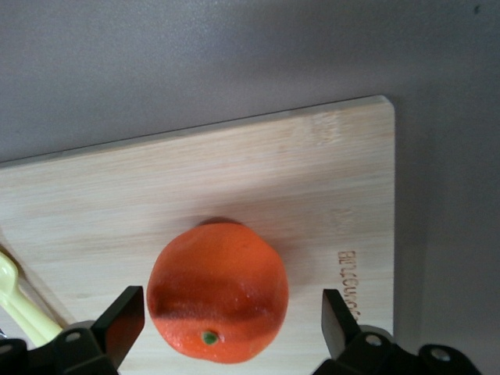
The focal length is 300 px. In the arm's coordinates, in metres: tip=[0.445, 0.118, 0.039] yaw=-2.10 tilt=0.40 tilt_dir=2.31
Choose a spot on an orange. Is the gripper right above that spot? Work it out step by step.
Orange: at (218, 293)
Going straight down, the gripper lands at: (233, 305)
Error right in the image ≈ -0.002 m
Error up in the image ≈ 0.028 m
Image right, in the arm's axes = (cos(yaw), sin(yaw)) = (cos(-2.10), sin(-2.10)) = (-0.505, -0.863)
Image up, in the arm's axes = (-sin(yaw), cos(yaw)) = (0.863, -0.505)
Move = error right × image right + error up × image up = -0.002 × (-0.505, -0.863) + 0.028 × (0.863, -0.505) = (0.025, -0.012) m
Target = tip + move = (0.445, 0.118) + (0.025, -0.012) = (0.470, 0.106) m
Distance to move = √(0.025² + (-0.012)²) = 0.028 m
Lined up (within 0.02 m)? 0.028 ≥ 0.02, so no
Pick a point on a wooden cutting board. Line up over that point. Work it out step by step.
Wooden cutting board: at (312, 180)
Going straight down, the gripper lands at: (233, 305)
Error right in the image ≈ 0.039 m
Error up in the image ≈ 0.061 m
Image right, in the arm's axes = (cos(yaw), sin(yaw)) = (cos(-2.10), sin(-2.10)) = (-0.505, -0.863)
Image up, in the arm's axes = (-sin(yaw), cos(yaw)) = (0.863, -0.505)
Move = error right × image right + error up × image up = 0.039 × (-0.505, -0.863) + 0.061 × (0.863, -0.505) = (0.033, -0.064) m
Target = tip + move = (0.445, 0.118) + (0.033, -0.064) = (0.478, 0.054) m
Distance to move = √(0.033² + (-0.064)²) = 0.072 m
Lined up before the move (within 0.02 m)? 0.072 ≥ 0.02, so no
